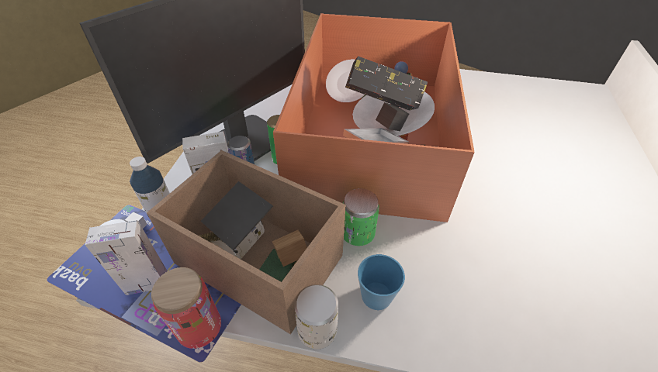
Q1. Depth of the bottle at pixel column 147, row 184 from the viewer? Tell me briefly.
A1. Roughly 79.5 centimeters from the viewpoint.

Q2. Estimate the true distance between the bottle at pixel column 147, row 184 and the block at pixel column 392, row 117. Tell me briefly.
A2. Close to 58.0 centimeters.

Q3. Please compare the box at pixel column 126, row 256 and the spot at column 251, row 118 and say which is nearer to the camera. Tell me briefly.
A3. Should be the box at pixel column 126, row 256.

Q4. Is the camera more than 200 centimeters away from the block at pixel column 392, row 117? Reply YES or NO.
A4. NO

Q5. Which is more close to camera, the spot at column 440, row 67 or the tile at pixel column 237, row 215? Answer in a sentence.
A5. I'd say the tile at pixel column 237, row 215.

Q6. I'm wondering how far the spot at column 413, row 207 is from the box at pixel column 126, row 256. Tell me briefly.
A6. 59.3 centimeters or so.

